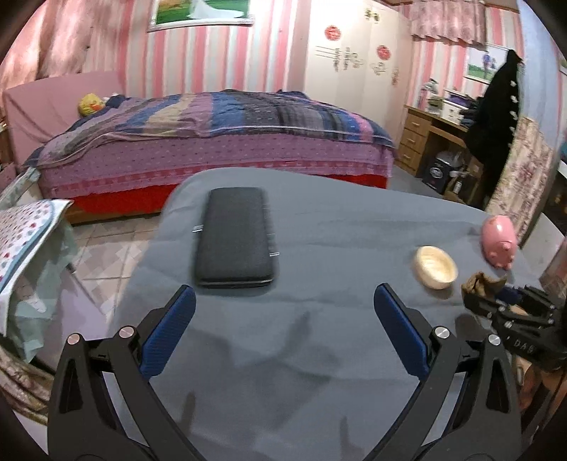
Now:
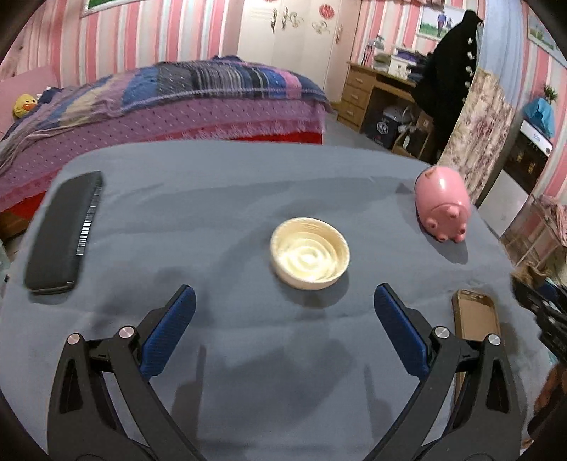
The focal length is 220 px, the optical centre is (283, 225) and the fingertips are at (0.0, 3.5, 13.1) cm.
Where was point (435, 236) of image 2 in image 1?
[493, 264]
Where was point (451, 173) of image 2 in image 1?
[505, 220]
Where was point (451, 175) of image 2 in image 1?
[505, 222]
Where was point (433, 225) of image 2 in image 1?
[493, 256]
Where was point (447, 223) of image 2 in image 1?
[502, 254]
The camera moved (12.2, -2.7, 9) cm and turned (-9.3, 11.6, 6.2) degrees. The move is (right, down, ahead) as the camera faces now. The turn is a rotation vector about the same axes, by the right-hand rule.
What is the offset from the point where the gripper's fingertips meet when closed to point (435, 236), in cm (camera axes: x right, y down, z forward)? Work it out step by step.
Match in image 1: (493, 264)
Lens distortion: too large to triangulate
Depth by eye ≈ 22.2 cm
Right of the camera ≈ 18.6 cm
Down from the camera ≈ 1.3 cm
From the fingertips = (right, down, depth) − fingertips = (18.6, 1.3, 22.2) − (0.0, 3.5, 13.1) = (18.6, -2.2, 9.1) cm
Is that point where the fingertips would close? no
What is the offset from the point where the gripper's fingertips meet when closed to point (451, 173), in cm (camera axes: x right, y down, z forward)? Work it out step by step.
Match in image 1: (505, 220)
Lens distortion: too large to triangulate
Depth by eye ≈ 20.5 cm
Right of the camera ≈ 20.6 cm
Down from the camera ≈ -6.4 cm
From the fingertips = (right, down, depth) − fingertips = (20.6, -6.4, 20.5) − (0.0, 3.5, 13.1) = (20.6, -9.9, 7.4) cm
Is that point where the fingertips would close? no
